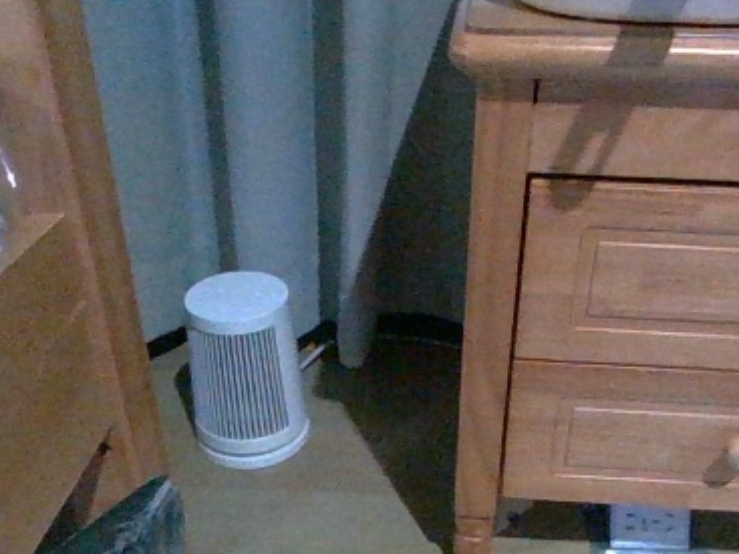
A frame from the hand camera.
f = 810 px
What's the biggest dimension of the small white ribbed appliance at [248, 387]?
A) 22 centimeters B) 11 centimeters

A

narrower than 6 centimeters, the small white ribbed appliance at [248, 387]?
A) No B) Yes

A

